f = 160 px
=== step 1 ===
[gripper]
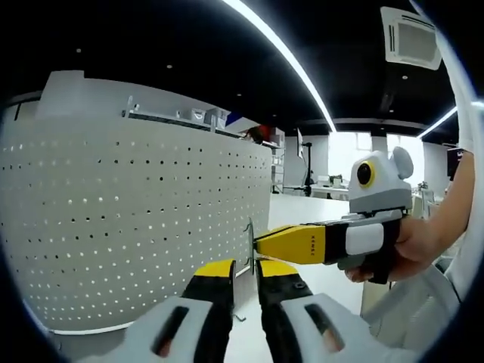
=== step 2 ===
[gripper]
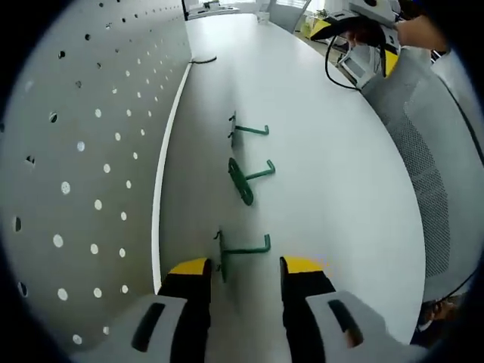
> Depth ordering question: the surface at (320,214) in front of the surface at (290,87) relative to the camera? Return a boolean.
true
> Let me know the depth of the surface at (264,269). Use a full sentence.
Along the camera's viewing axis, the surface at (264,269) is 0.119 meters out.
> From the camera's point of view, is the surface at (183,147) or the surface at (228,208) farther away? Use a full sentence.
Of the surface at (228,208) and the surface at (183,147), the more distant from the viewpoint is the surface at (183,147).
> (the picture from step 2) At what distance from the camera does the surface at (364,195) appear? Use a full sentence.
The estimated depth of the surface at (364,195) from the camera is 0.143 meters.
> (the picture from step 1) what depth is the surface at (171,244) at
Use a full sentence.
The surface at (171,244) appears at a camera distance of 0.250 meters.
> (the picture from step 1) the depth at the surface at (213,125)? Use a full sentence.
The z-distance from the camera to the surface at (213,125) is 2.500 meters.
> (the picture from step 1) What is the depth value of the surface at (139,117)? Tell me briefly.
The camera depth at the surface at (139,117) is 1.772 meters.
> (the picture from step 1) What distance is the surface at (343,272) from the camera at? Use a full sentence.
Relative to the camera, the surface at (343,272) sits at a depth of 0.381 meters.
